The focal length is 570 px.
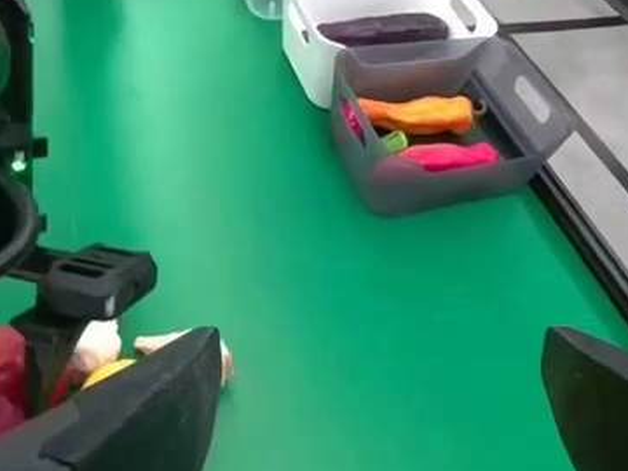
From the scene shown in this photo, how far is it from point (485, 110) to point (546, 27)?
2425 millimetres

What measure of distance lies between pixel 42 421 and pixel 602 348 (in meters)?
0.085

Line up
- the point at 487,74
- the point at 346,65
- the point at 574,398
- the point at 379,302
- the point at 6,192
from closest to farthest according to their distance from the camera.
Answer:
the point at 574,398, the point at 6,192, the point at 379,302, the point at 346,65, the point at 487,74

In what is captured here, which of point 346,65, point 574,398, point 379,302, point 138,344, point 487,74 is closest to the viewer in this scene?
point 574,398

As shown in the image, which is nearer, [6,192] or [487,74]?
[6,192]

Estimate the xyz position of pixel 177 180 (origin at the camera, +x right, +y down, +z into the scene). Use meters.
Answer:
(-0.119, -0.047, 0.502)

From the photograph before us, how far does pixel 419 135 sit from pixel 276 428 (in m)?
0.320

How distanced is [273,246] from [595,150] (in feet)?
6.742

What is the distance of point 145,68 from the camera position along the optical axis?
591 millimetres

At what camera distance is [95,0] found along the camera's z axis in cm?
64.9

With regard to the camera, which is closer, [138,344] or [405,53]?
[138,344]

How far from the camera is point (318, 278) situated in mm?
458

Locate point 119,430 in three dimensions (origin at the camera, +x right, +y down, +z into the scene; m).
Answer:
(-0.023, 0.023, 0.066)

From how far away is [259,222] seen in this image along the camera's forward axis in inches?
19.09

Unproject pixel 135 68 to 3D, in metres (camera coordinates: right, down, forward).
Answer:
(-0.181, -0.168, 0.588)

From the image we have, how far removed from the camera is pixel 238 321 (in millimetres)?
422

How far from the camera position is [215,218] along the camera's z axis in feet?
1.578

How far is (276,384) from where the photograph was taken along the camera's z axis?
0.395m

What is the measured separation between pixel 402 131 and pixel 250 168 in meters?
0.148

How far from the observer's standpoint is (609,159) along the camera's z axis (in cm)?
214.3

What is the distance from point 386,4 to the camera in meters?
0.640

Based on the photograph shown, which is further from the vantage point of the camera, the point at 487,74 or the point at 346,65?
the point at 487,74

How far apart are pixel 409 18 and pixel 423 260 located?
0.988ft
